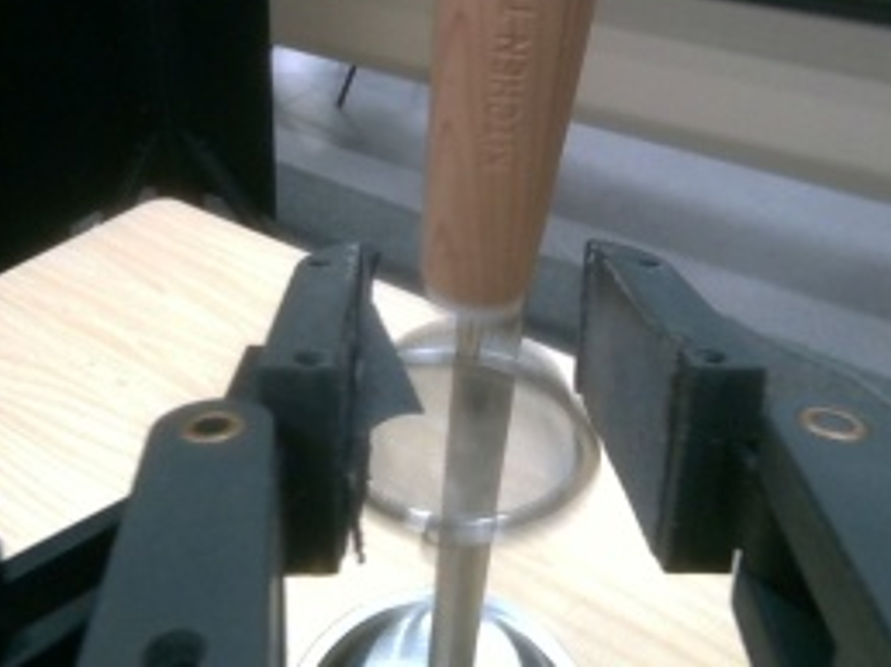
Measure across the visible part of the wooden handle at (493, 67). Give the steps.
True size ≈ 1.8 cm
Edges: (434, 61), (578, 78)
Size in pixels = √((578 - 434)² + (78 - 61)²) = 145 px
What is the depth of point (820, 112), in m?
1.63
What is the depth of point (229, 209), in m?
1.57
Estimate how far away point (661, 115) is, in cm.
179.7
